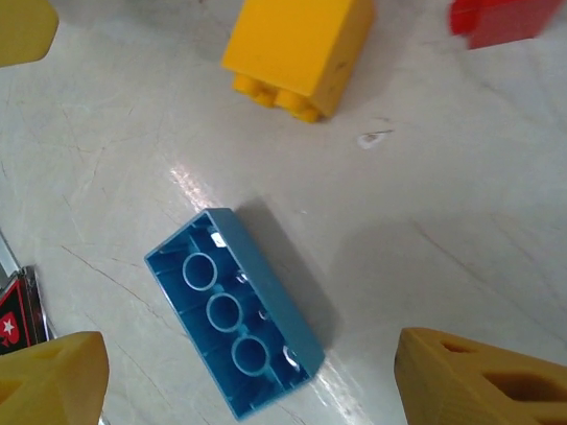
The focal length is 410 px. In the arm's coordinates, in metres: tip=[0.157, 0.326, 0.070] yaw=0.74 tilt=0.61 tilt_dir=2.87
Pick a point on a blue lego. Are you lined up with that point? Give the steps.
Blue lego: pixel (261, 353)
Going straight down, the gripper lands at: (297, 311)
Error right in the image ~ -0.012 m
Error up in the image ~ -0.015 m
Image right, in the arm's axes = (cos(yaw), sin(yaw)) = (cos(0.74), sin(0.74)) = (0.738, 0.674)
Image up, in the arm's axes = (-sin(yaw), cos(yaw)) = (-0.674, 0.738)
Move = error right * image right + error up * image up = -0.012 * (0.738, 0.674) + (-0.015) * (-0.674, 0.738) = (0.001, -0.019) m
Goal = tip + move = (0.157, 0.326) + (0.001, -0.019) = (0.158, 0.307) m
Length of the move = sqrt(0.001**2 + (-0.019)**2) = 0.019 m
Lined up (within 0.02 m)? 0.019 < 0.02, so yes
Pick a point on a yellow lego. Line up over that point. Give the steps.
Yellow lego: pixel (305, 20)
Going straight down, the gripper lands at: (297, 311)
Error right in the image ~ 0.009 m
Error up in the image ~ 0.087 m
Image right, in the arm's axes = (cos(yaw), sin(yaw)) = (cos(0.74), sin(0.74)) = (0.738, 0.674)
Image up, in the arm's axes = (-sin(yaw), cos(yaw)) = (-0.674, 0.738)
Move = error right * image right + error up * image up = 0.009 * (0.738, 0.674) + 0.087 * (-0.674, 0.738) = (-0.052, 0.070) m
Goal = tip + move = (0.157, 0.326) + (-0.052, 0.070) = (0.105, 0.396) m
Length of the move = sqrt((-0.052)**2 + 0.070**2) = 0.087 m
Lined up to begin with (within 0.02 m)? 0.087 >= 0.02, so no
